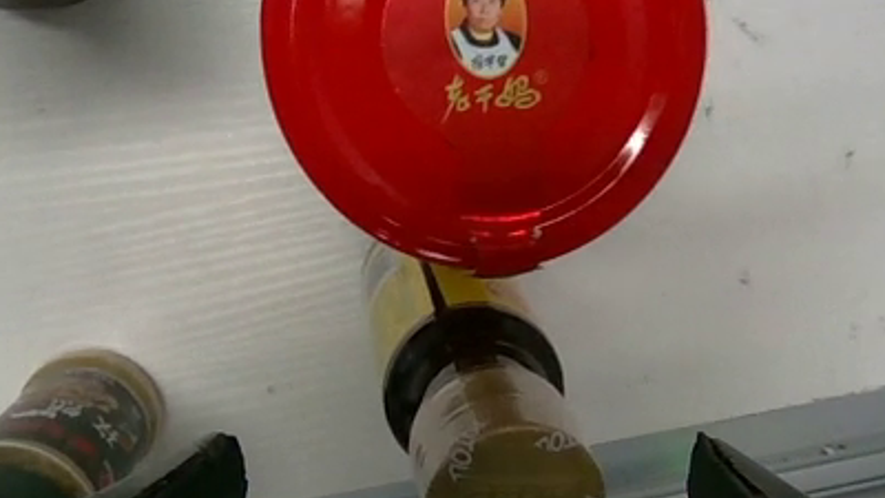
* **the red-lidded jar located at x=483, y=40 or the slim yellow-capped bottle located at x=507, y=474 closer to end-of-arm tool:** the slim yellow-capped bottle
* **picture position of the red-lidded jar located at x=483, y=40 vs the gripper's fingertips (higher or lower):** higher
